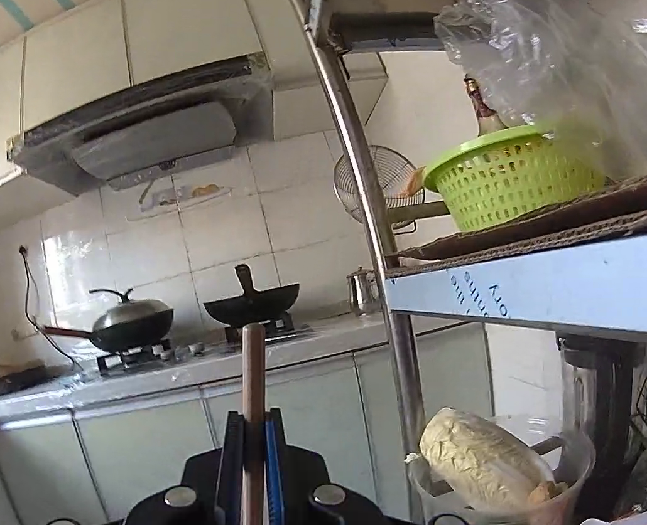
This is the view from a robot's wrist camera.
1. Checking: how far is the spot at pixel (68, 165) from my camera right now in inches?
49.2
2. Is it the case that the spot at pixel (541, 172) is closer to the camera than the spot at pixel (569, 453)? (Y/N)
Y.
3. Can you tell how far the spot at pixel (272, 310) is from the camera in inches?
45.5
4. Let me know the depth of the spot at pixel (475, 214). I need it in inches.
13.0
5. Now find how far the spot at pixel (347, 453) is from the spot at pixel (524, 317). I need it in inches.
33.1
